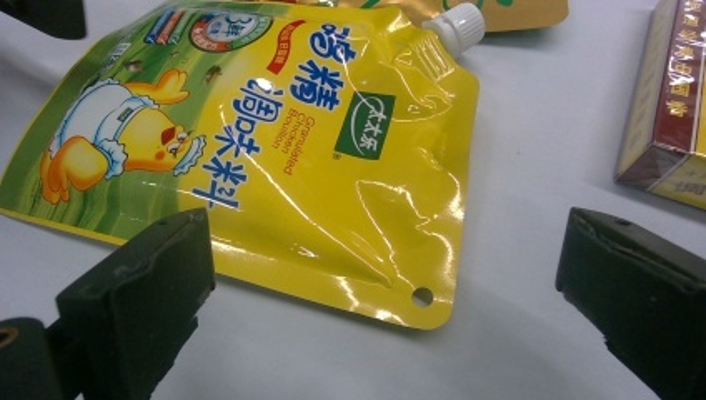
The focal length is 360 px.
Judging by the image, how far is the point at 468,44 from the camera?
0.170 m

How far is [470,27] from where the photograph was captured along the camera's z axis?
0.547ft

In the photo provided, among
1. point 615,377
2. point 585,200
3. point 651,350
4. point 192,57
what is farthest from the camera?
point 192,57

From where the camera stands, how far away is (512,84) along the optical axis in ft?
0.564

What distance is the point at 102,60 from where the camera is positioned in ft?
0.586

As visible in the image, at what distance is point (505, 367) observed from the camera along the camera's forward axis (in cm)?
11.3

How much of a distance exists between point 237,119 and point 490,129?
10.9 centimetres

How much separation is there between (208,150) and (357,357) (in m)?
0.095

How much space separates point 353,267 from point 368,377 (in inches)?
1.38

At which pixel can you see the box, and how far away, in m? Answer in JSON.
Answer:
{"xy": [670, 107], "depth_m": 0.128}

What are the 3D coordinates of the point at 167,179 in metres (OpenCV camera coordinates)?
(-0.072, -0.008, 0.141)

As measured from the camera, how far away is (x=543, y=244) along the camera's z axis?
133mm

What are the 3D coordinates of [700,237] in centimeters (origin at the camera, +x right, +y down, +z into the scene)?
(12.6, 1.4, 13.0)

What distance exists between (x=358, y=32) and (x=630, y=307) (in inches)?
5.88

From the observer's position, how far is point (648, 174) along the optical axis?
13.1cm

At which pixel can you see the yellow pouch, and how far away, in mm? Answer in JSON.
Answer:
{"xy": [275, 157], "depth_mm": 141}

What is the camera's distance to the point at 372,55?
6.41 inches

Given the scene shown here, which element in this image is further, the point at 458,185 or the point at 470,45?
the point at 470,45

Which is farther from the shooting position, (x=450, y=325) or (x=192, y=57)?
(x=192, y=57)
